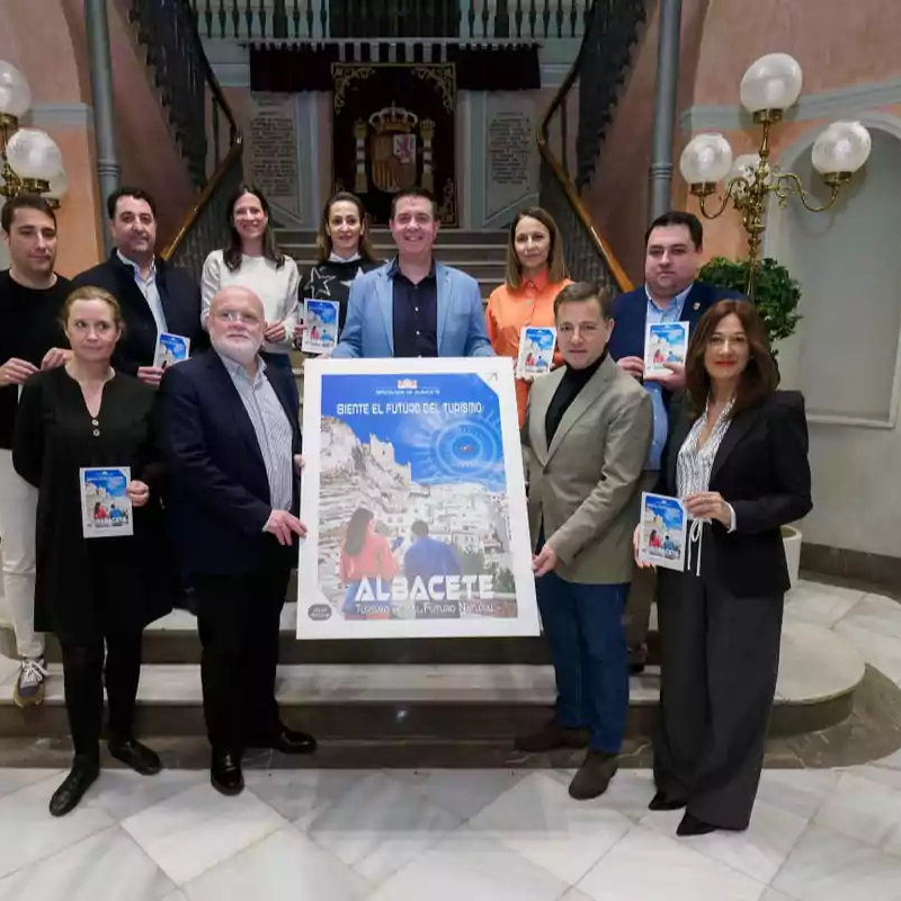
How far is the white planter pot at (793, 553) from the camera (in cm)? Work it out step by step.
Opposite edges: (788, 525), (795, 586)
Actual span ≈ 36.3 cm
Apparent span = √((795 - 788)² + (586 - 525)²) = 61 px
Focal length ≈ 720 px
Depth = focal length × actual span / apparent span = 720 × 36.3 / 61 = 428.5 cm
